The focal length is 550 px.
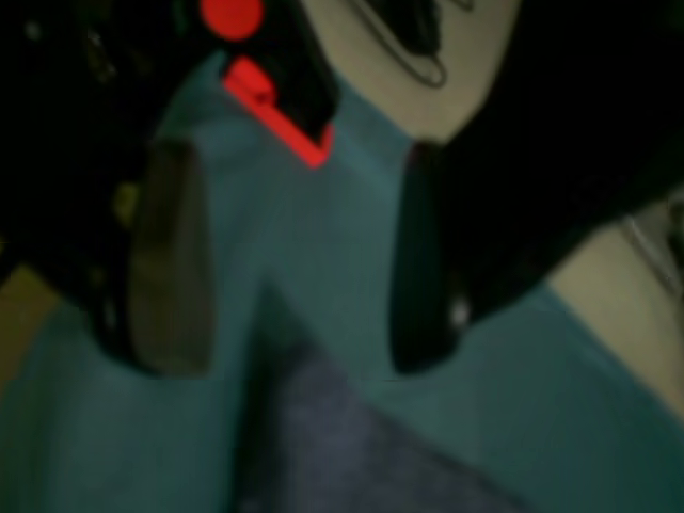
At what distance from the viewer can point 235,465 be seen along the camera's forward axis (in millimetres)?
152

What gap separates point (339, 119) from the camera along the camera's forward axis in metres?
0.292

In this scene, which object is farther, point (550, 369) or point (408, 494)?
point (550, 369)

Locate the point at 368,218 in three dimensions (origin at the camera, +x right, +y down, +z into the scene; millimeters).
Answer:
(14, -19, 276)

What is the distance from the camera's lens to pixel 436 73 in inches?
18.34

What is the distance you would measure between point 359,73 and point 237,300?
0.699 feet

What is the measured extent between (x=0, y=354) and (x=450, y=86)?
2.397 feet

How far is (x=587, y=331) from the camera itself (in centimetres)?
45.6

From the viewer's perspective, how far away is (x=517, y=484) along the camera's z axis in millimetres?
268

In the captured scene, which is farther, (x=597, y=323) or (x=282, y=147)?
(x=597, y=323)

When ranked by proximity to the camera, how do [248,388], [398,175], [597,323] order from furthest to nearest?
1. [597,323]
2. [398,175]
3. [248,388]

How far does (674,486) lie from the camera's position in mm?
431

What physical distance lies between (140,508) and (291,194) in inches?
5.55

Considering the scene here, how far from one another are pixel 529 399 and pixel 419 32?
0.271 meters

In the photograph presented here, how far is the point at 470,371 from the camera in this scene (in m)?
0.287

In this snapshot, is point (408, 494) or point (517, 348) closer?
point (408, 494)

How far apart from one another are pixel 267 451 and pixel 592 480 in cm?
24.9

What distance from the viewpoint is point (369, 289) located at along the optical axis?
0.247m

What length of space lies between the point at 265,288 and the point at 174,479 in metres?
0.076

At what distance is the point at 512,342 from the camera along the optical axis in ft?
1.123

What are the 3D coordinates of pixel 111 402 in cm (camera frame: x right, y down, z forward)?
(-6.0, 3.8, 13.6)

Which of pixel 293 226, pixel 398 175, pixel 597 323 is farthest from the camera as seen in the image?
pixel 597 323

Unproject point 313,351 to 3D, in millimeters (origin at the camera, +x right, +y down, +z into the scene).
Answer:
(-10, 35, 195)
